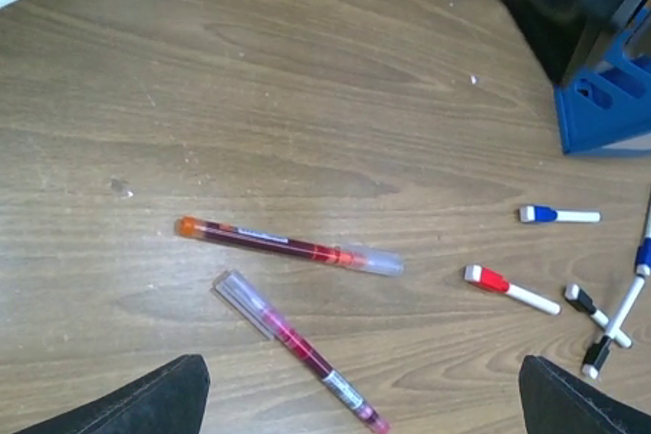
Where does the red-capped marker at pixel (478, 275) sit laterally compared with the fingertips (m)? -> right 0.074 m
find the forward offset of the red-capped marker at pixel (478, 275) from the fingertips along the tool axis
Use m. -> 0.194 m
